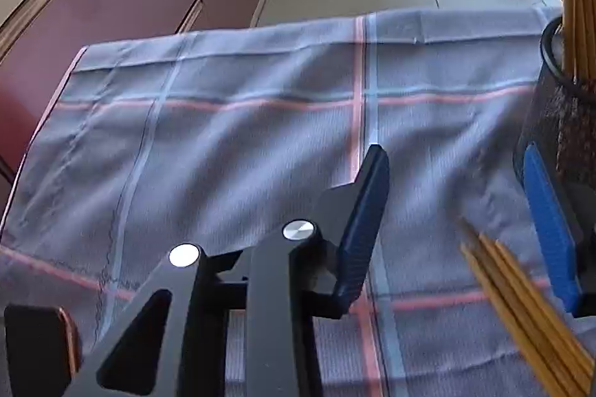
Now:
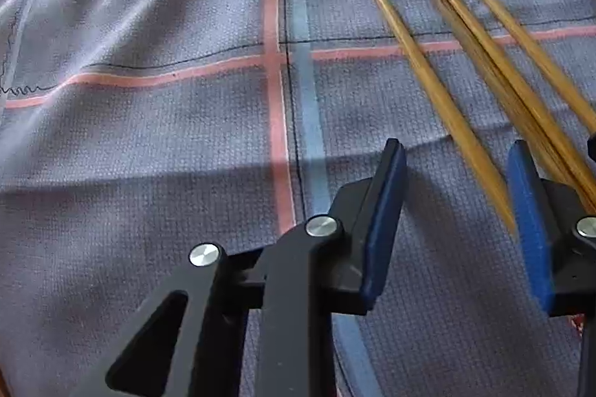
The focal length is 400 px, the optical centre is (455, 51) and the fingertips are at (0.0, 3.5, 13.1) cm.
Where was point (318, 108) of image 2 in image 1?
[399, 343]
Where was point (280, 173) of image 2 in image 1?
[374, 385]
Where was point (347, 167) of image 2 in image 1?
[420, 381]
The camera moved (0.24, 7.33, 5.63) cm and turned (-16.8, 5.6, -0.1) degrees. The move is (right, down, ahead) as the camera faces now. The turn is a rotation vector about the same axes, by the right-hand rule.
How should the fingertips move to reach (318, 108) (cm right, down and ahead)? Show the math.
Match in image 1: (399, 343)
Lens distortion: too large to triangulate
Depth by eye ≈ 13.1 cm
Right of the camera ≈ -4.7 cm
Down from the camera ≈ 2.0 cm
Offset = (right, down, depth) - fingertips = (-4.7, 2.0, 13.1) - (0.0, 3.5, 13.1) = (-4.7, -1.5, 0.0) cm
Would the fingertips close on that exact spot? maybe
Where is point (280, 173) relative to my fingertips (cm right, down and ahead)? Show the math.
Match in image 1: (374, 385)
Lens distortion: too large to triangulate
Depth by eye ≈ 11.5 cm
Right of the camera ≈ -5.6 cm
Down from the camera ≈ 3.9 cm
Offset = (right, down, depth) - fingertips = (-5.6, 3.9, 11.5) - (0.0, 3.5, 13.1) = (-5.6, 0.4, -1.6) cm
Would the fingertips close on that exact spot? no
